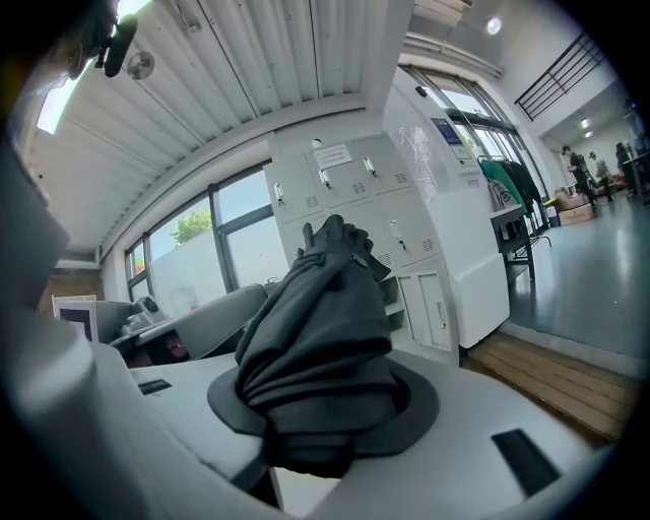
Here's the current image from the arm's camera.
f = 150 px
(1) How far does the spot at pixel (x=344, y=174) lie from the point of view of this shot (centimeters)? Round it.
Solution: 86 centimeters.
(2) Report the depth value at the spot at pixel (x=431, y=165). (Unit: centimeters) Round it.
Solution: 124 centimeters.
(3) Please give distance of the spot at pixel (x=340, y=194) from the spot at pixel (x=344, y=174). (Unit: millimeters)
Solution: 142 millimeters.
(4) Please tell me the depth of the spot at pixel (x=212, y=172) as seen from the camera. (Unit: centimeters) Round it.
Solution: 146 centimeters.
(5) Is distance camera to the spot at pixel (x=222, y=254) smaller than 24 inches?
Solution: No.
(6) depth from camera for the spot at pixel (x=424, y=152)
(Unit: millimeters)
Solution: 1256 millimeters.
